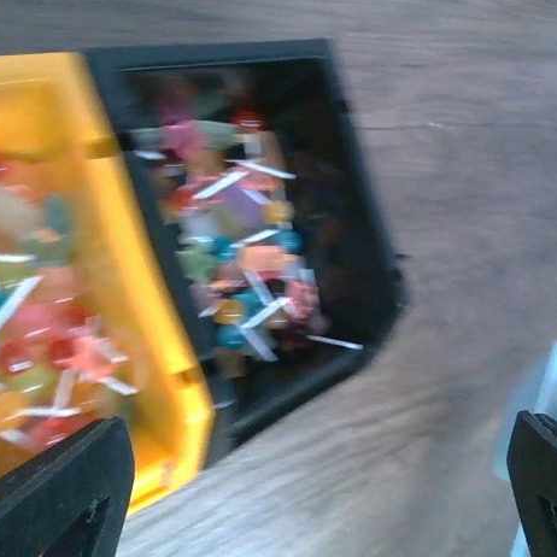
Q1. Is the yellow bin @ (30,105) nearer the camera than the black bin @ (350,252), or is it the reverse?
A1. The yellow bin.

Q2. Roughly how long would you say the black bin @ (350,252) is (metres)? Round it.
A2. Approximately 0.18 metres.

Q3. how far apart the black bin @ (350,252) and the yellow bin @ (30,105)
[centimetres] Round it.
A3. Approximately 16 centimetres.

